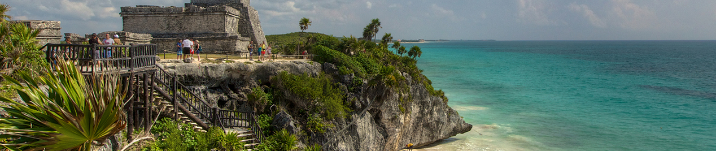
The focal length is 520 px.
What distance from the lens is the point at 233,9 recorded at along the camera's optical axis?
94.1 ft

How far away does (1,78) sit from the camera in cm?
1235

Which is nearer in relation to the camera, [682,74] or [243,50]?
[243,50]

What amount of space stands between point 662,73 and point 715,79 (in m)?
10.9

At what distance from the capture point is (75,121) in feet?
16.4

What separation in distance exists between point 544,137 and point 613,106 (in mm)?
16059

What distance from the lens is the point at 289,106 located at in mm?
21212

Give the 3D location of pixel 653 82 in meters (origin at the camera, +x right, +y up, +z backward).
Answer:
(36.41, -0.87, -60.22)

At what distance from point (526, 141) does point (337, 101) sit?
13469mm

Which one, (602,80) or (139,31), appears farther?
(602,80)

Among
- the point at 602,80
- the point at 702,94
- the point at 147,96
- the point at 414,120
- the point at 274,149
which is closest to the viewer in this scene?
the point at 147,96

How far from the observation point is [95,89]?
17.5 feet

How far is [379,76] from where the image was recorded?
22.3 meters

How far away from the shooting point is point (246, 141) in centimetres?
1653

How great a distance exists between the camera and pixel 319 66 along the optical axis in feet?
75.8

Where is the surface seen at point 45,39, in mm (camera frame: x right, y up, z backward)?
(-11053, 1254, -20201)

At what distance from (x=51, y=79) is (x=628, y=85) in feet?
207

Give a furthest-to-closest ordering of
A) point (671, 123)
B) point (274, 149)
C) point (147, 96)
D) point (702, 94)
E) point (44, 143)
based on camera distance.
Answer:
point (702, 94), point (671, 123), point (274, 149), point (147, 96), point (44, 143)

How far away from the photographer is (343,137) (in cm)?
2081

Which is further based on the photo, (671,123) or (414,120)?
(671,123)

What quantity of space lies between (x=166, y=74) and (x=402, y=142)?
1277 centimetres

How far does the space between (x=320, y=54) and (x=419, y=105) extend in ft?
19.0

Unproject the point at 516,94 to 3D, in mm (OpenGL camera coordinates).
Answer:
(16164, -1947, -51444)
